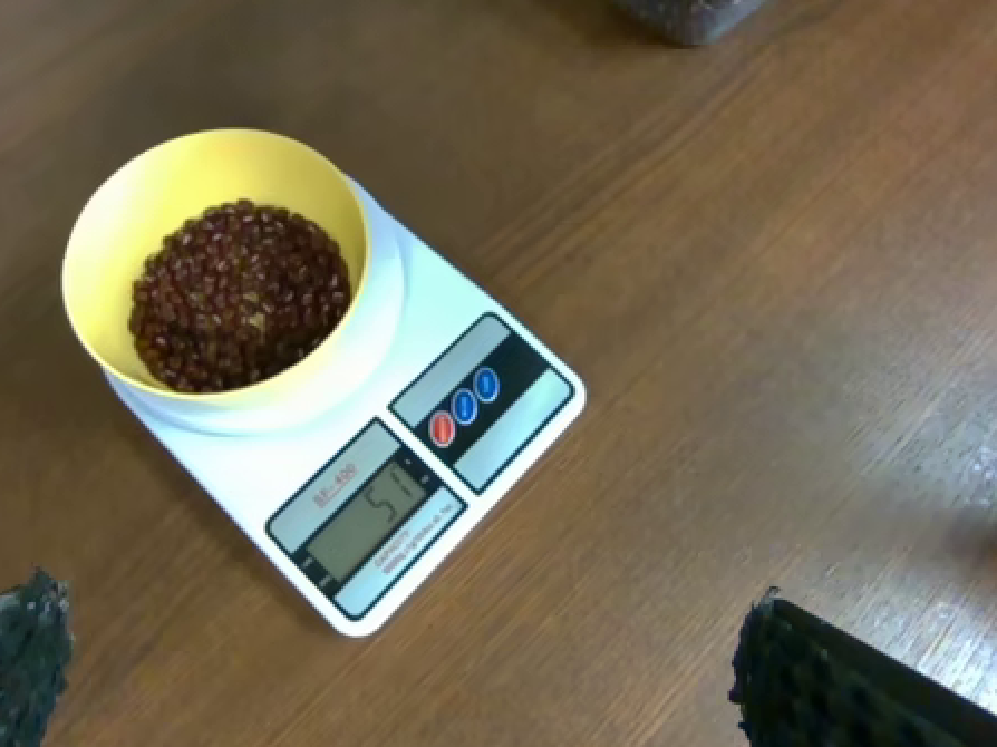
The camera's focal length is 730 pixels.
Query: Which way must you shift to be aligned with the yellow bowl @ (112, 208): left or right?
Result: left
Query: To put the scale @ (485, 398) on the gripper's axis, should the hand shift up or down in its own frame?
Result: down
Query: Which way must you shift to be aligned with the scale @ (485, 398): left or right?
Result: right
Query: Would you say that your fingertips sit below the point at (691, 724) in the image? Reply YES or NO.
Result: NO
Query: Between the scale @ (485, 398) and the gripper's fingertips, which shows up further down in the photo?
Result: the gripper's fingertips
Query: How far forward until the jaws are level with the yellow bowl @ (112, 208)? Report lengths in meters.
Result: around 0.227 meters
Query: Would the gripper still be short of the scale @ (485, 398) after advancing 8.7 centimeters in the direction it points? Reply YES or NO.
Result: YES
